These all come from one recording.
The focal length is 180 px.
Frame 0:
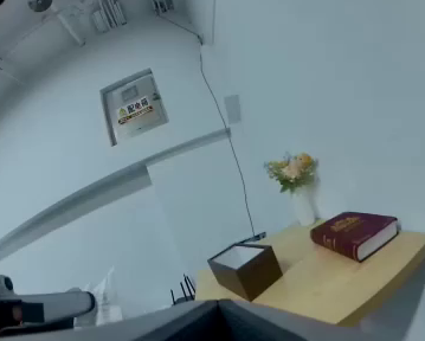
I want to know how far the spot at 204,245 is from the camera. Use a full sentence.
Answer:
Seen from the camera, the spot at 204,245 lies at a depth of 1183 mm.
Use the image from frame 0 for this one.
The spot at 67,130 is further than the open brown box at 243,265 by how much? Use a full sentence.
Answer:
Compared with the open brown box at 243,265, the spot at 67,130 is farther from the lens by 929 mm.
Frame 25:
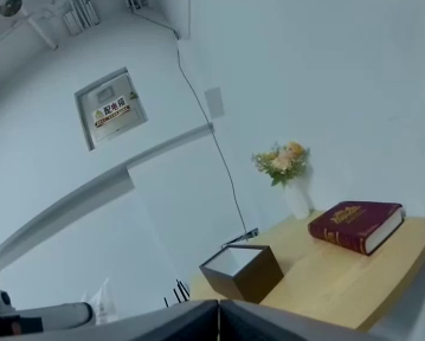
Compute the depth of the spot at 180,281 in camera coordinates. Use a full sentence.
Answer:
The depth of the spot at 180,281 is 1066 mm.
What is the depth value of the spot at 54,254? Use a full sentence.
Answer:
Relative to the camera, the spot at 54,254 sits at a depth of 1061 mm.
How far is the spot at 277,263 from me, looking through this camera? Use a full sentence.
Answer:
The camera is separated from the spot at 277,263 by 371 mm.
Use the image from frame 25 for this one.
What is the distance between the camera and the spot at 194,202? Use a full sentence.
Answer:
The spot at 194,202 has a depth from the camera of 1178 mm.
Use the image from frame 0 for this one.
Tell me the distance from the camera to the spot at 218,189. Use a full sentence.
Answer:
From the lens, the spot at 218,189 is about 1262 mm away.
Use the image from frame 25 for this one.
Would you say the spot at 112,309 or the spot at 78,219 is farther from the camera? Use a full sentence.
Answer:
Depth comparison of the spot at 112,309 and the spot at 78,219: the farther is the spot at 78,219.
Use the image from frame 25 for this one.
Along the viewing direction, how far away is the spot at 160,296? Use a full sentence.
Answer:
The depth of the spot at 160,296 is 1073 mm.
